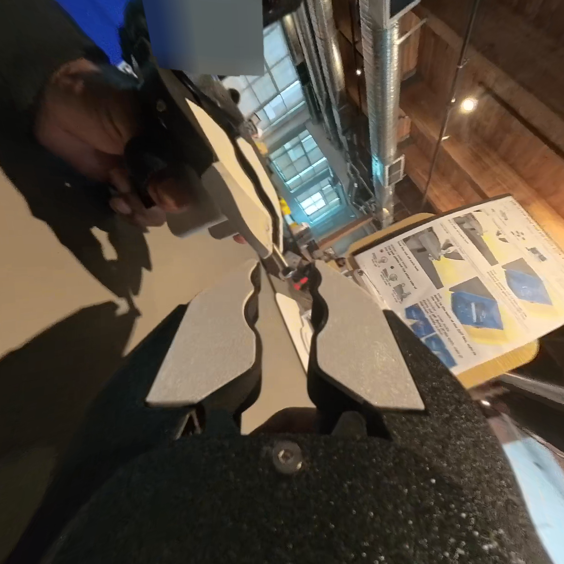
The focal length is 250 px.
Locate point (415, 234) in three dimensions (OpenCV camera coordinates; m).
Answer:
(0.289, -0.103, 0.543)

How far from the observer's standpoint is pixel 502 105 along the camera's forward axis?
2.556 metres

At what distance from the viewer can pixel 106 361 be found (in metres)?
0.149

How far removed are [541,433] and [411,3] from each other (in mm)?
5529

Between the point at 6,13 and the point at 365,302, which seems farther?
the point at 6,13

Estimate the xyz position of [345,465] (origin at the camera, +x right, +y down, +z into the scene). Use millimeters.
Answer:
(12, 34, 48)

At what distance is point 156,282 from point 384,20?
3.088 meters

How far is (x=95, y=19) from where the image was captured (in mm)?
277

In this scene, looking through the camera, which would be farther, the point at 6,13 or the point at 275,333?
the point at 275,333

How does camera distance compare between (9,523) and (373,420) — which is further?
(9,523)

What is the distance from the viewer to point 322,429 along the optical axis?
13.3 centimetres

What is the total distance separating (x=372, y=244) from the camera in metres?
0.556

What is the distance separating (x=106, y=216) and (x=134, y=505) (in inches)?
8.54

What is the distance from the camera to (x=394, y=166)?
4.071m

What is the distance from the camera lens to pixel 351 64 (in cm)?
452.5

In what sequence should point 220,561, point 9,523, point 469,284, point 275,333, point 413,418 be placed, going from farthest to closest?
point 469,284, point 275,333, point 9,523, point 413,418, point 220,561

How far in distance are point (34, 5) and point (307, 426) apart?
0.921 ft

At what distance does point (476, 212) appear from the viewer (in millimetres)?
563

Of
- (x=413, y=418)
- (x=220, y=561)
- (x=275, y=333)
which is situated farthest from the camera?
(x=275, y=333)

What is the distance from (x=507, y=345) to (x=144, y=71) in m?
0.610

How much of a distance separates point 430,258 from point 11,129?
599mm

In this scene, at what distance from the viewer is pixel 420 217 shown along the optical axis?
0.562 meters

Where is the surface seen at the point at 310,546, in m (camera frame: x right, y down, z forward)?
(0.004, 0.040, 0.039)
